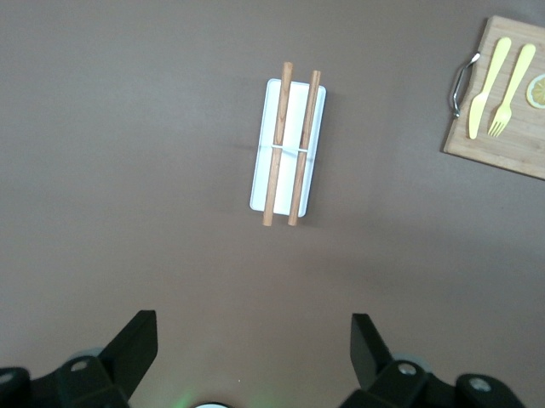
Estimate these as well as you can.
sensor-to-point at <54, 179> distance: 63.1 centimetres.
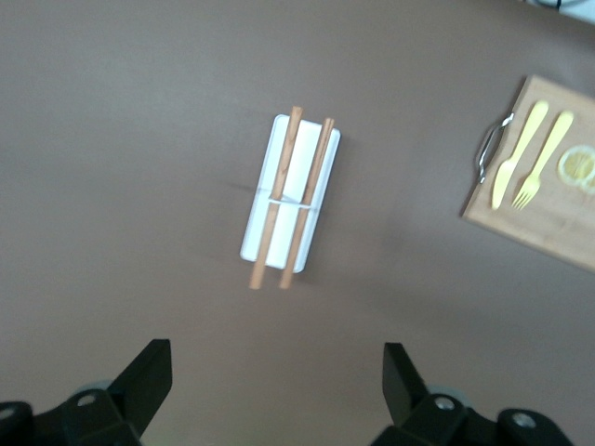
sensor-to-point at <332, 400> distance: 64.9 centimetres.
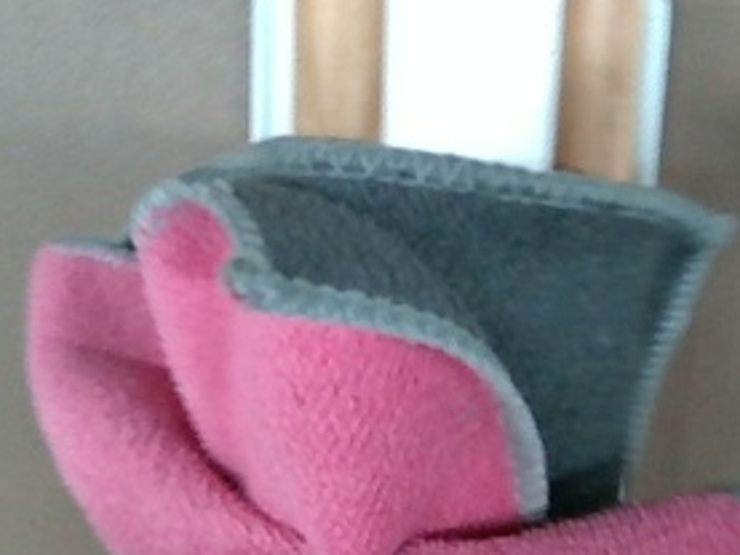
sensor-to-point at <129, 369> distance: 18.5 centimetres.
